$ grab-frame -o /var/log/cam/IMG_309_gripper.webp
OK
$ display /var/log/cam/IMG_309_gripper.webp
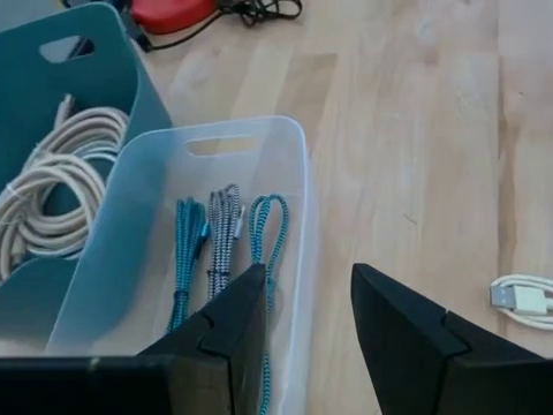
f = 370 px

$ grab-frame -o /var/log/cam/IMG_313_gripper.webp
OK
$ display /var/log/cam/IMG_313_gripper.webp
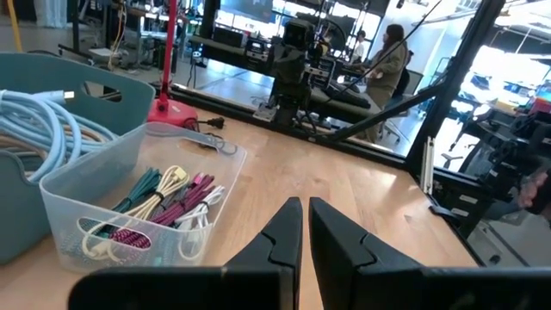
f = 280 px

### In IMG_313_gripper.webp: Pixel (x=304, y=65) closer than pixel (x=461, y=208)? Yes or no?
Yes.

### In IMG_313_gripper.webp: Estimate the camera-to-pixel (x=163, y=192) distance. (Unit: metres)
0.339m.

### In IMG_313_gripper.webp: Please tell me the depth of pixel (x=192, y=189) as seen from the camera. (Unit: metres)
0.341m.

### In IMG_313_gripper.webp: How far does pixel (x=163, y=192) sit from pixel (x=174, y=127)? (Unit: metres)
0.199m.

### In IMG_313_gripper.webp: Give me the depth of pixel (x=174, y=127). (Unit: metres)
0.506m.

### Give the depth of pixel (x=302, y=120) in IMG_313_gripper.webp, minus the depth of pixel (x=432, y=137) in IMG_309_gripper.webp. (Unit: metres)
0.498m.

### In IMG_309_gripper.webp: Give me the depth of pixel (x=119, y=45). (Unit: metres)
0.335m.

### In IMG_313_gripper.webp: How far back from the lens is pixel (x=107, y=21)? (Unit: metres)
3.978m.

